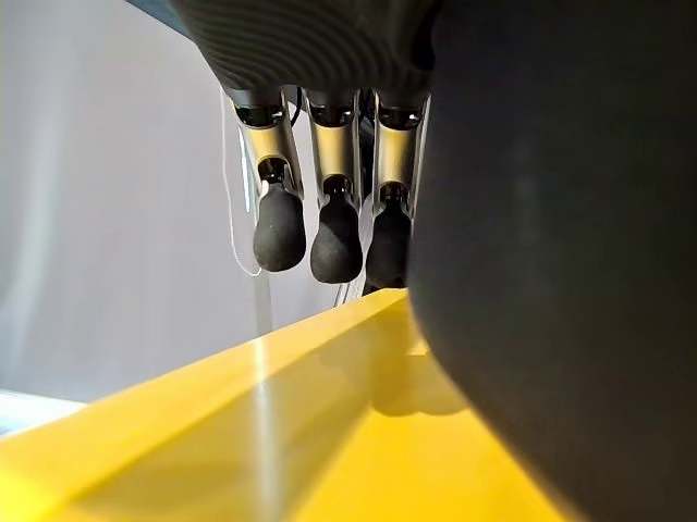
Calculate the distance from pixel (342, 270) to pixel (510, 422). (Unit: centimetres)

About 8 centimetres apart.

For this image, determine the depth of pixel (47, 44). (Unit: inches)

Roughly 39 inches from the viewpoint.

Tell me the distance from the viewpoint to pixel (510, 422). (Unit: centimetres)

8 centimetres or so.

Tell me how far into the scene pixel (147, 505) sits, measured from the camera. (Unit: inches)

Looks like 4 inches.

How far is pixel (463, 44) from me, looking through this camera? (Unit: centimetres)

About 7 centimetres from the camera.

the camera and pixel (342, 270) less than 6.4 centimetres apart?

No

